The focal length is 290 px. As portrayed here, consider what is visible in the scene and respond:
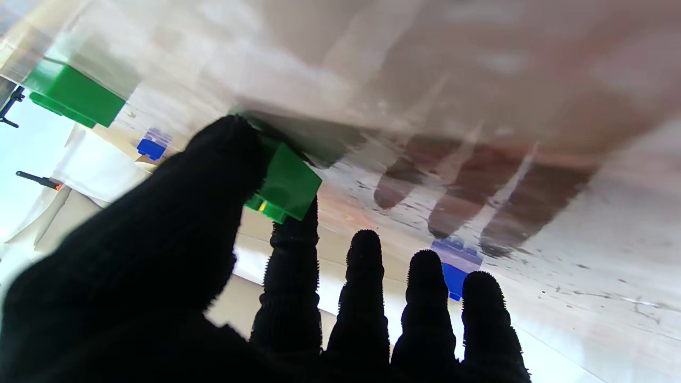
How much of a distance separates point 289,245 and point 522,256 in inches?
3.67

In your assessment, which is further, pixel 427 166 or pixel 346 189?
pixel 346 189

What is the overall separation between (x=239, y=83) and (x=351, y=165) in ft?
0.13

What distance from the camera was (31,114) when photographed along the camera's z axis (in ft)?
3.83

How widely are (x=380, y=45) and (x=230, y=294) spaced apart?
0.60m

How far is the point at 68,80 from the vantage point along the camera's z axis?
141mm

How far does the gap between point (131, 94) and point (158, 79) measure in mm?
60

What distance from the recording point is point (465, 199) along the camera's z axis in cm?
8.0

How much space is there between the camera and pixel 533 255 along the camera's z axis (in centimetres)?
10.4

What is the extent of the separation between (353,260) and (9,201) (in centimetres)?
154.4

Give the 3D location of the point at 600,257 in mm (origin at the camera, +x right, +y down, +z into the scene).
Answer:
(69, 17, 78)

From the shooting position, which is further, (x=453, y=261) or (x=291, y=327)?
(x=453, y=261)

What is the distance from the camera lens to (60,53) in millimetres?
123

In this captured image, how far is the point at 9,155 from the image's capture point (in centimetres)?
114.7

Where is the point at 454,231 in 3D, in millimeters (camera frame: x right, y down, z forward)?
(46, 15, 121)

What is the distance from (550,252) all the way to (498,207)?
0.04m

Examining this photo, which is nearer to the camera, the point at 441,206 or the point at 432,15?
the point at 432,15

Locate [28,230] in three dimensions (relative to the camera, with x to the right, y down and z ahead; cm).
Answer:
(-84.4, 9.1, 76.1)

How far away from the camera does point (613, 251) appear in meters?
0.07

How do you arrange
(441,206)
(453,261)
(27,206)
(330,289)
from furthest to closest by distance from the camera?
(27,206) > (330,289) > (453,261) > (441,206)

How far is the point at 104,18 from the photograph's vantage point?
70 mm

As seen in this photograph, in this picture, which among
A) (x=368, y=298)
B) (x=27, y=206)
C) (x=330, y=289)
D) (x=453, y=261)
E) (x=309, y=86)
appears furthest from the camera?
(x=27, y=206)

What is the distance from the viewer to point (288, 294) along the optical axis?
0.361ft
